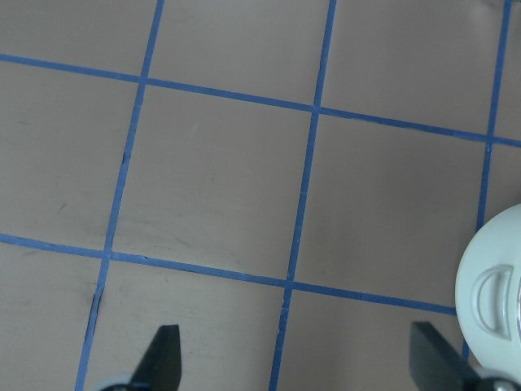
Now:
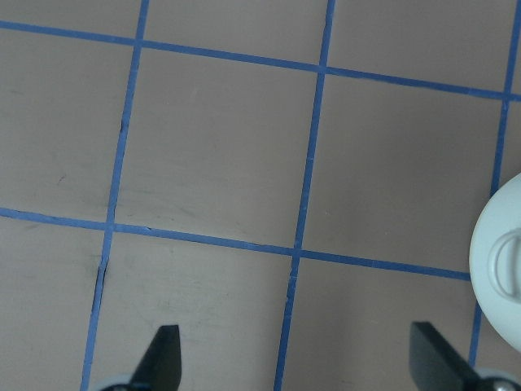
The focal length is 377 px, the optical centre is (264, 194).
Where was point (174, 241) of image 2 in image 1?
[169, 270]
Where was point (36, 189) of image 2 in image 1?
[36, 216]
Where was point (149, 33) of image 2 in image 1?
[153, 72]
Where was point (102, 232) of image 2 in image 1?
[99, 260]
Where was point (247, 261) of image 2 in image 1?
[240, 291]
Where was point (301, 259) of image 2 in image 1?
[293, 291]
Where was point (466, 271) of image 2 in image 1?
[452, 306]
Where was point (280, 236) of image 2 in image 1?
[273, 268]
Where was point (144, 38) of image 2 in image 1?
[149, 76]
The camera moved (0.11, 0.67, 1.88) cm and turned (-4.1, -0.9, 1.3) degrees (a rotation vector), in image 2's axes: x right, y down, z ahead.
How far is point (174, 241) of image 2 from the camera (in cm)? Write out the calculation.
Match in image 1: (169, 270)
Lens distortion: small
Without the rotation = (169, 270) rotated by (4.1, 0.9, -1.3) degrees = (178, 244)
Parallax in x = 178 - 174 = 4 px, too small to triangulate
Estimated depth ~ 47.9 cm
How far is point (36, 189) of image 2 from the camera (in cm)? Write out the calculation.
Match in image 1: (36, 216)
Lens distortion: small
Without the rotation = (36, 216) rotated by (4.1, 0.9, -1.3) degrees = (45, 194)
Parallax in x = 45 - 36 = 9 px, too small to triangulate
Estimated depth ~ 48.0 cm
